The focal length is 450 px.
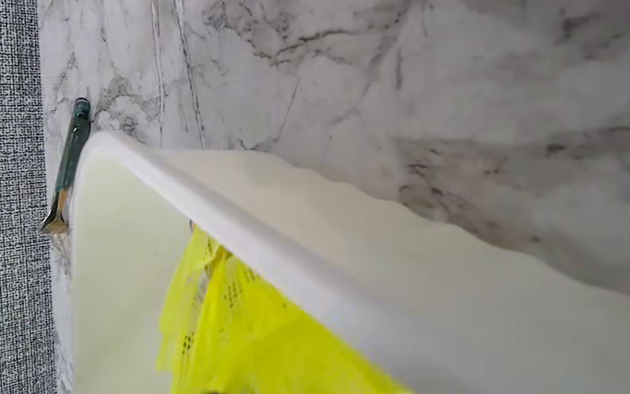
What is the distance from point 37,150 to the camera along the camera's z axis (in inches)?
21.45

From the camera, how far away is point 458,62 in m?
0.113

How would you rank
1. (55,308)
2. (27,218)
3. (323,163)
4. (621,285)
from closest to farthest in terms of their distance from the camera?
(621,285), (323,163), (55,308), (27,218)

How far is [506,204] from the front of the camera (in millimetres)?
110

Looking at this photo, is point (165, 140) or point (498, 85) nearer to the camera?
point (498, 85)

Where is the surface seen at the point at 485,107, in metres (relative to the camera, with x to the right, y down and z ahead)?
(0.037, -0.019, 0.110)

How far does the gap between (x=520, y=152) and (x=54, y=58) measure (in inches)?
17.72

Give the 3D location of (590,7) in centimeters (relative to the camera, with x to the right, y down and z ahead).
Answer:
(5.0, -3.3, 9.4)

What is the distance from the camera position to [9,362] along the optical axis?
567mm

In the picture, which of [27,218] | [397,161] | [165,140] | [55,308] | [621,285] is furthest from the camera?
[27,218]

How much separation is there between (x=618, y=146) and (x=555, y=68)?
18 millimetres

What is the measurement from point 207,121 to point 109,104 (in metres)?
0.144

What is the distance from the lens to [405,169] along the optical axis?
12.7cm

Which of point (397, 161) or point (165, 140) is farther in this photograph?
point (165, 140)

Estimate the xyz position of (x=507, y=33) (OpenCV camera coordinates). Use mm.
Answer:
(40, -33, 105)

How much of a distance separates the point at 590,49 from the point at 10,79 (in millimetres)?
614

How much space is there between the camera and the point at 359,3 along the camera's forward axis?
0.131 metres

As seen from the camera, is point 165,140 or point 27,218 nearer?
point 165,140

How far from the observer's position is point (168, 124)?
0.760ft

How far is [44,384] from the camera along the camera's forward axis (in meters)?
0.608

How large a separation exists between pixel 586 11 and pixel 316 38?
0.073 metres

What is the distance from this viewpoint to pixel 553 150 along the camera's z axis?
0.102m
